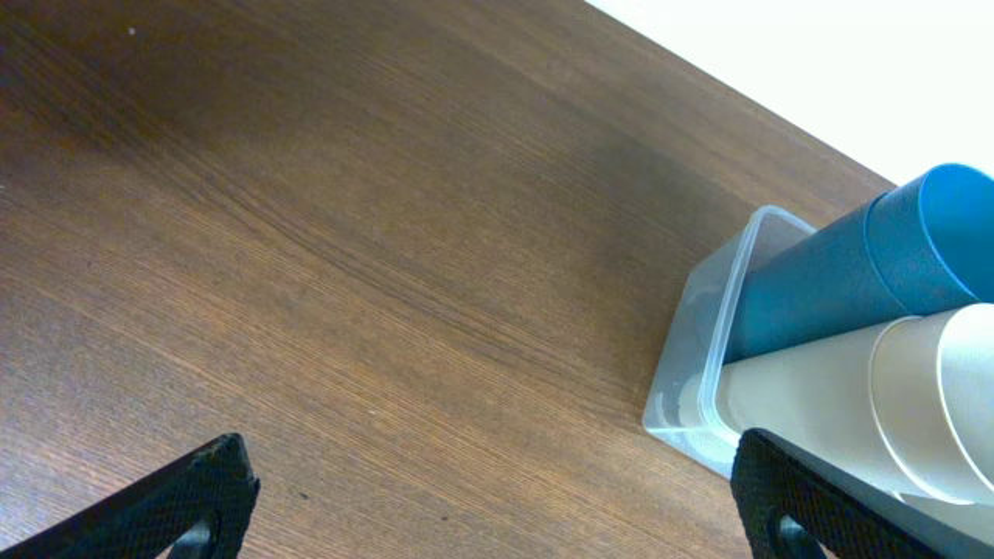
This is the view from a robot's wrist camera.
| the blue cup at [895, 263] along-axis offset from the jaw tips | 17.3 centimetres |
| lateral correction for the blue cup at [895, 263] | right |
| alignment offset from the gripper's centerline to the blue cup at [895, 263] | right by 21.3 centimetres / down by 3.7 centimetres |
